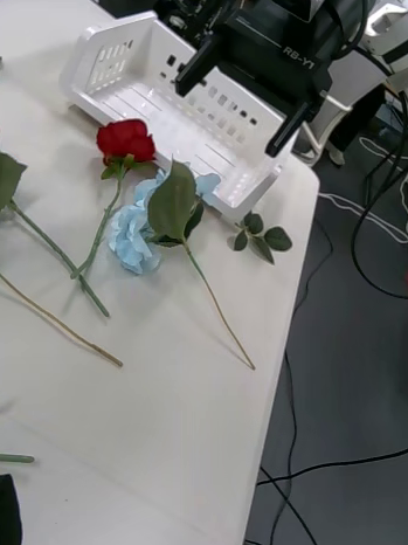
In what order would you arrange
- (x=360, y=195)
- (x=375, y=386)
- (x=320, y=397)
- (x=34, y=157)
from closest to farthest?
1. (x=34, y=157)
2. (x=320, y=397)
3. (x=375, y=386)
4. (x=360, y=195)

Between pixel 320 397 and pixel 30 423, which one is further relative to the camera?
pixel 320 397

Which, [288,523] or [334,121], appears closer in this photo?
[288,523]

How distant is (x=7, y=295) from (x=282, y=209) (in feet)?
1.883

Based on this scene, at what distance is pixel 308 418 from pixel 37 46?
145.9 cm

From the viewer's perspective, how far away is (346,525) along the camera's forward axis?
1.506 metres

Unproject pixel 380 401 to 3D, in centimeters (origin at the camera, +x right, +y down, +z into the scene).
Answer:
(76.2, 55.8, 195.5)

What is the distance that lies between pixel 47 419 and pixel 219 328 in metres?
0.257

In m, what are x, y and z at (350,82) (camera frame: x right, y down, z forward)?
(0.645, -0.841, 1.970)

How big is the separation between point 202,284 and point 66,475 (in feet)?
1.035

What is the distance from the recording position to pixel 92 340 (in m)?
0.506

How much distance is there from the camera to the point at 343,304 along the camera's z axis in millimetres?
2259

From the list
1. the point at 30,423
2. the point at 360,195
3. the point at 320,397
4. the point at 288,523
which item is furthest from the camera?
the point at 360,195

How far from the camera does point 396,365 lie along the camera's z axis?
217.9 centimetres

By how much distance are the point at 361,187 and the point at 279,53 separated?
313.0 cm

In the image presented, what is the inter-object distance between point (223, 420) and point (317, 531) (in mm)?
1164

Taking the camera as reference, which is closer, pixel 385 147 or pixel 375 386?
pixel 375 386

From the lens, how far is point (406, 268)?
9.530 ft

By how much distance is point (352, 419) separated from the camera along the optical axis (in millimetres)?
1808

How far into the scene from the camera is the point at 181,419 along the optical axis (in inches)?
19.86

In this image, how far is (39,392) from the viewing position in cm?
44.3

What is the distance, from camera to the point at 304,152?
6.791 ft

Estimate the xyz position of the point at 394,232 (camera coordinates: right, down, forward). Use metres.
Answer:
(1.342, -0.285, 3.163)
